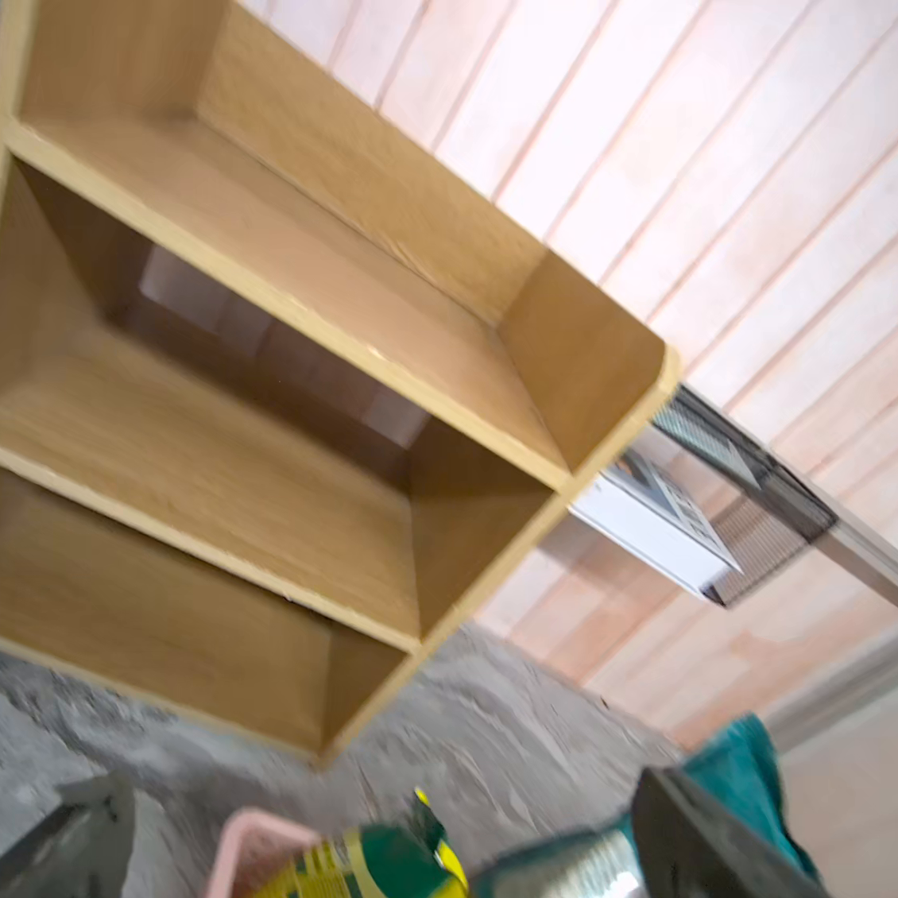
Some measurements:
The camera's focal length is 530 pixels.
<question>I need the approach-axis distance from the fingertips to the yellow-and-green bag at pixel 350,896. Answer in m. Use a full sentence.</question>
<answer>In the pointing direction, the distance still to close between the jaws and the yellow-and-green bag at pixel 350,896 is 0.095 m.</answer>
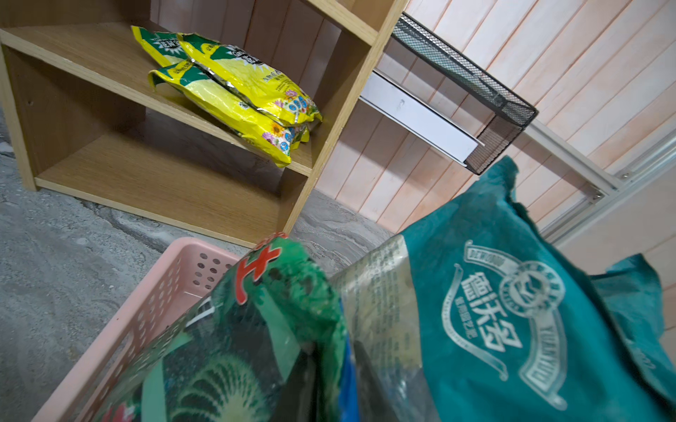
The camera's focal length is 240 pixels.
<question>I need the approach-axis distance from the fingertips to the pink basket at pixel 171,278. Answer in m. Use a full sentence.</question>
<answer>In the pointing direction, the distance still to close between the jaws and the pink basket at pixel 171,278 is 0.129 m.</answer>
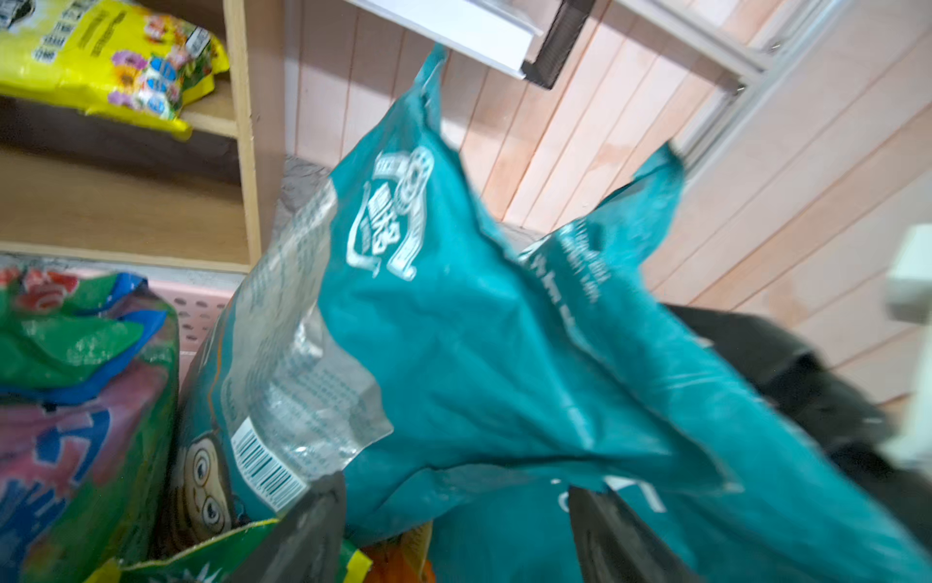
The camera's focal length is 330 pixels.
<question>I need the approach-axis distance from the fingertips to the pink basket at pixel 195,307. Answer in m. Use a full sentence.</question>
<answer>In the pointing direction, the distance still to close between the jaws and the pink basket at pixel 195,307 is 0.178 m.</answer>
